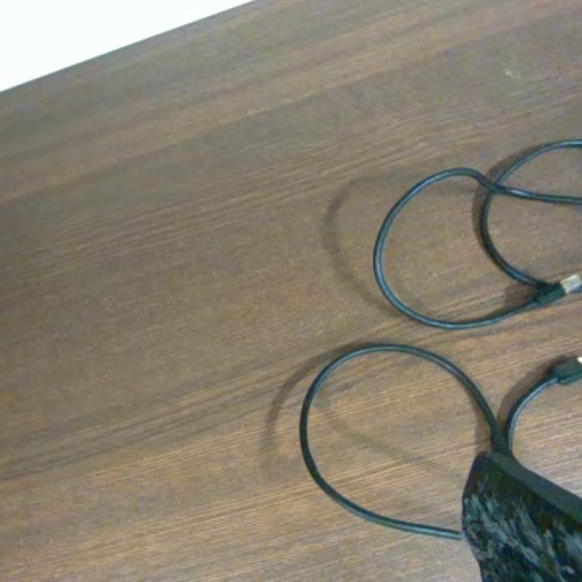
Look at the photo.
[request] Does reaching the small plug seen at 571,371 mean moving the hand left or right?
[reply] right
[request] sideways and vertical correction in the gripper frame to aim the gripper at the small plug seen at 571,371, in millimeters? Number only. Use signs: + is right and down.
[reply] (249, 142)
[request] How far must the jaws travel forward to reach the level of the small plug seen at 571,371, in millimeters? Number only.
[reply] 239
